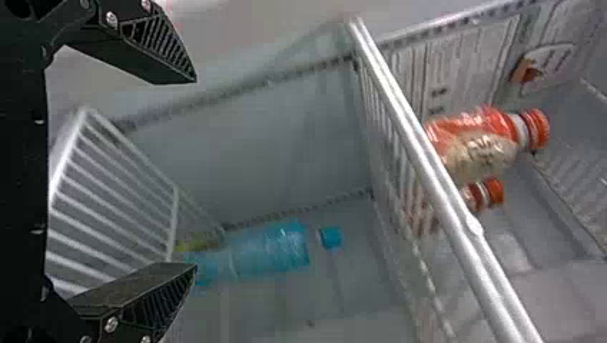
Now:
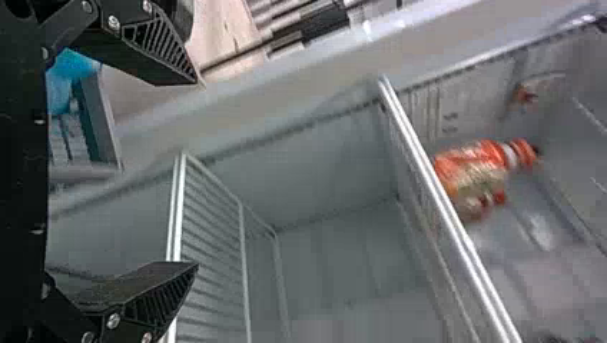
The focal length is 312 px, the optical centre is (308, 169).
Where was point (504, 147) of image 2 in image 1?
[512, 117]
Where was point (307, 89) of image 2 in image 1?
[255, 27]
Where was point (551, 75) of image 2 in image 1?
[560, 46]
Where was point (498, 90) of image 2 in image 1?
[498, 61]
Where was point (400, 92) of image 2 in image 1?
[378, 45]
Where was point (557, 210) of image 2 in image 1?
[555, 218]
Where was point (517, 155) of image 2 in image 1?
[529, 126]
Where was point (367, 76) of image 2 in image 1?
[337, 17]
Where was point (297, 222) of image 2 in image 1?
[252, 221]
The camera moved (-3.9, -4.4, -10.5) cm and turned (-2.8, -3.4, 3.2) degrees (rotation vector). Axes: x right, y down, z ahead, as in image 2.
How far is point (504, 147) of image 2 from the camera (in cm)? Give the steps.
In image 1: (512, 117)
Lens distortion: small
Without the rotation = (512, 117) rotated by (2.8, 3.4, -3.2) degrees = (538, 86)
Parallax in y = 86 - 147 = -61 px
Pixels from centre = 86 - 169 = -83 px
Depth = (focal length * move down - pixels from centre * move ahead) / parallax = (312 * (-4.4) - (-83) * (-10.5)) / (-61) = (-1372.8 - 871.5) / (-61) = -2244.3 / (-61) = 36.8 cm
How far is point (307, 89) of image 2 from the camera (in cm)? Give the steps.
In image 1: (255, 27)
Lens distortion: small
Without the rotation = (255, 27) rotated by (2.8, 3.4, -3.2) degrees = (264, 12)
Parallax in y = 12 - 89 = -77 px
Pixels from centre = 12 - 169 = -157 px
Depth = (focal length * move down - pixels from centre * move ahead) / parallax = (312 * (-4.4) - (-157) * (-10.5)) / (-77) = (-1372.8 - 1648.5) / (-77) = -3021.3 / (-77) = 39.2 cm
